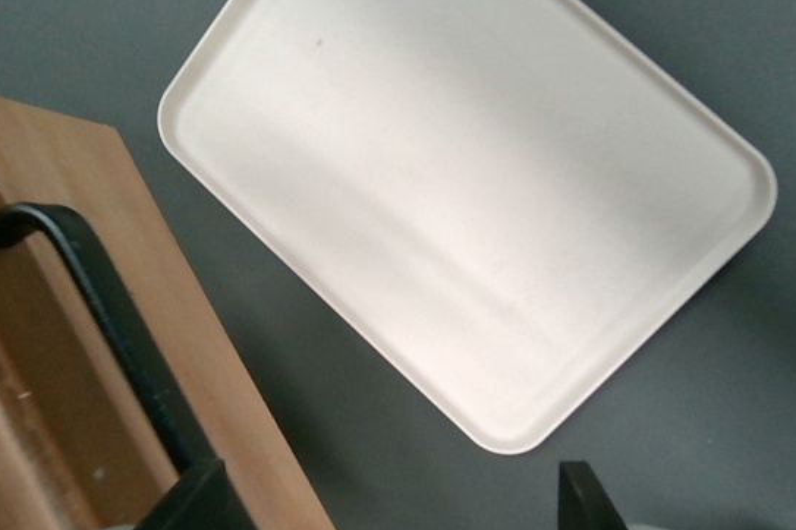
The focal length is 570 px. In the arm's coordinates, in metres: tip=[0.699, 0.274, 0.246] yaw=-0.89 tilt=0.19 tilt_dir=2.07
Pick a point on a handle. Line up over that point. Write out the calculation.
Handle: pixel (100, 315)
Where the gripper would land: (479, 315)
Error right in the picture ≈ -0.089 m
Error up in the picture ≈ 0.043 m
Picture right, in the arm's axes = (cos(yaw), sin(yaw)) = (cos(-0.89), sin(-0.89)) = (0.629, -0.777)
Picture up, in the arm's axes = (-sin(yaw), cos(yaw)) = (0.777, 0.629)
Move = error right × picture right + error up × picture up = -0.089 × (0.629, -0.777) + 0.043 × (0.777, 0.629) = (-0.023, 0.096) m
Target = tip + move = (0.699, 0.274) + (-0.023, 0.096) = (0.676, 0.370) m
Distance to move = √((-0.023)² + 0.096²) = 0.099 m
Already lined up (within 0.02 m)? 0.099 ≥ 0.02, so no
